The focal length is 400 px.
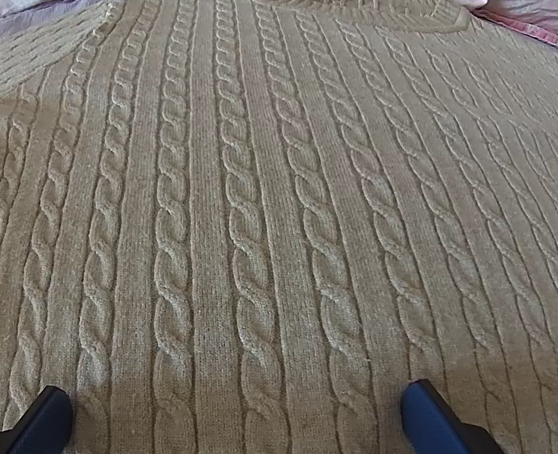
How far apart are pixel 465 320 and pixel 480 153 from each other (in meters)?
0.098

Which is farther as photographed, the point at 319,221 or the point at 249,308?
the point at 319,221

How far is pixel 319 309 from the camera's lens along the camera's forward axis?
122mm

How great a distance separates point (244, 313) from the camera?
119 mm

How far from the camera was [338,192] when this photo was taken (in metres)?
0.154

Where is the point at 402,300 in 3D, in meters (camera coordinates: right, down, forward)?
(0.042, 0.023, 0.127)

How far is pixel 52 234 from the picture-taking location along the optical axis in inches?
5.17

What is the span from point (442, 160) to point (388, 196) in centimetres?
4.2

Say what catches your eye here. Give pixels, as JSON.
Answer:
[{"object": "beige cable-knit sweater", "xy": [239, 244]}]

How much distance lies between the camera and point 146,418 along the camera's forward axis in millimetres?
96

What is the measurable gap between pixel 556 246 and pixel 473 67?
0.156 m

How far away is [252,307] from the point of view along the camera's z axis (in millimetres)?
121

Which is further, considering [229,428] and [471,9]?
[471,9]

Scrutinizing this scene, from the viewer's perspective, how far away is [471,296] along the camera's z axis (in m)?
0.130

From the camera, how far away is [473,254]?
0.466ft

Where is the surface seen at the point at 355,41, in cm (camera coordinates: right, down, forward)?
(5.3, -12.5, 24.2)

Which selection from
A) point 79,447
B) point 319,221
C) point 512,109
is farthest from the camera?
point 512,109

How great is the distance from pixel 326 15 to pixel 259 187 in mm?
194
